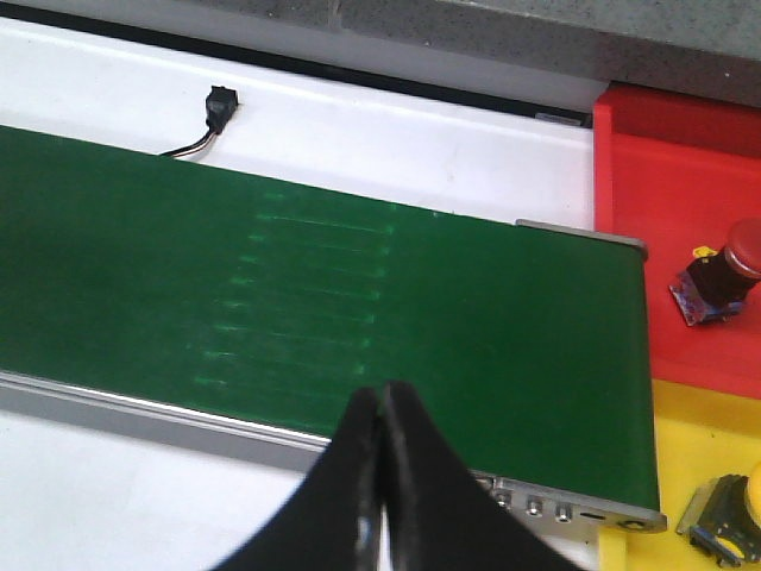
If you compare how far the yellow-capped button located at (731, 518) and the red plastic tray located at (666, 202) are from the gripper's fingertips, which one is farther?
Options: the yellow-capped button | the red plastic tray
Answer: the red plastic tray
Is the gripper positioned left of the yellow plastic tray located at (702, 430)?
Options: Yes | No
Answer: Yes
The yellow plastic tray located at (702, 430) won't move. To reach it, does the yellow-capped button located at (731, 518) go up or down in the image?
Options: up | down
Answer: up
